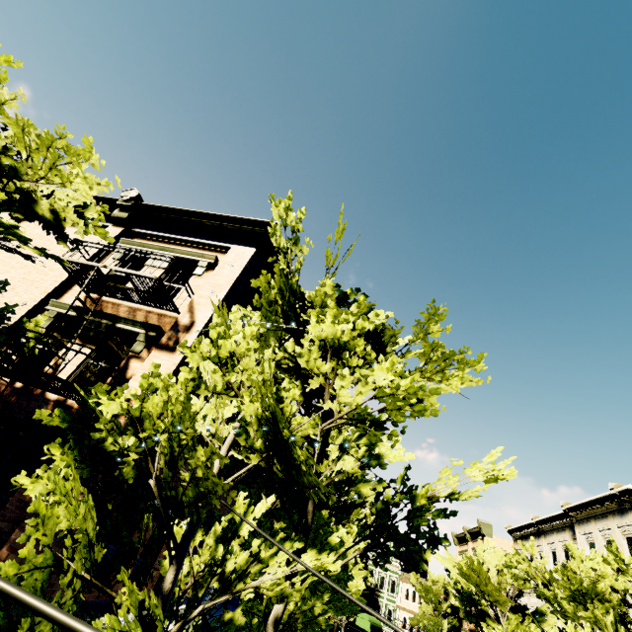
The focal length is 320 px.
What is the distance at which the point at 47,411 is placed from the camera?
4.02 meters

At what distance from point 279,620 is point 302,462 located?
7.56 feet

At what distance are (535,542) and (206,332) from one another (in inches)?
1233

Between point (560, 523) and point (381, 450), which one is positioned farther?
point (560, 523)

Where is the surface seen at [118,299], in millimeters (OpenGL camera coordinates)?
(-5835, 480, -9312)

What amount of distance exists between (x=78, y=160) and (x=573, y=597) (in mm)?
20790

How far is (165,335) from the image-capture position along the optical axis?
8062 millimetres

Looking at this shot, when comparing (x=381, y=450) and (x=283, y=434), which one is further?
(x=381, y=450)

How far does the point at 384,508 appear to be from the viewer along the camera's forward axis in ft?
15.0

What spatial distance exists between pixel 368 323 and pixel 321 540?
738 cm

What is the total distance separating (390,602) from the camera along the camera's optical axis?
41.2 metres

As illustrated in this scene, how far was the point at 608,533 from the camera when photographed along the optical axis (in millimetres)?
17797

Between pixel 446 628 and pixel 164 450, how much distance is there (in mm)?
43809

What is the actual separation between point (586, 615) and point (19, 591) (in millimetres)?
18991

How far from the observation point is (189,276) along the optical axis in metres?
10.0

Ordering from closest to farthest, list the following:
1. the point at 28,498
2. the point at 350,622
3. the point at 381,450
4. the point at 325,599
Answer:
1. the point at 381,450
2. the point at 325,599
3. the point at 28,498
4. the point at 350,622

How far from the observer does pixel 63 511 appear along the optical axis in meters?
3.85

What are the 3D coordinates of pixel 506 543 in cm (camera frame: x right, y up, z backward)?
(1933, -2314, -3212)

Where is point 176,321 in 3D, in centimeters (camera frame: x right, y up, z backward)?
(-369, -14, -834)

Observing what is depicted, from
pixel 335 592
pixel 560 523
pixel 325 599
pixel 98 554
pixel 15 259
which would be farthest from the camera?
pixel 560 523

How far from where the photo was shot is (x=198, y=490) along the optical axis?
164 inches

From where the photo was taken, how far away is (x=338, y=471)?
9.92 m

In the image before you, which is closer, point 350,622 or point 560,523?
point 560,523
